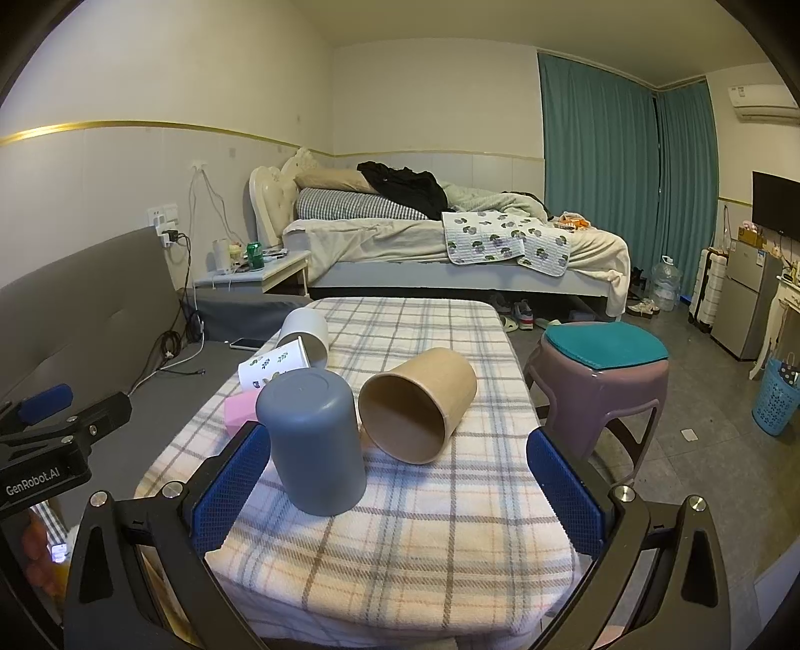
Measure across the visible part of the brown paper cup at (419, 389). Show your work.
Actual size ≈ 11.1 cm
Edge pixels: (383, 450), (444, 348)
Size in pixels = √((444 - 383)² + (450 - 348)²) = 119 px
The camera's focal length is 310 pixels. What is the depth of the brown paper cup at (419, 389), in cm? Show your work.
Distance = focal length · actual size / size in pixels = 310 · 11.1 / 119 = 28.9 cm
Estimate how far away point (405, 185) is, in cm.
164.5
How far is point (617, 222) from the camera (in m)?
2.53
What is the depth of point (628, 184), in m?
2.32
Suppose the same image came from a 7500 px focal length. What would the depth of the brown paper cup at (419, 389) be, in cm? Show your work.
Distance = focal length · actual size / size in pixels = 7500 · 11.1 / 119 = 699.6 cm
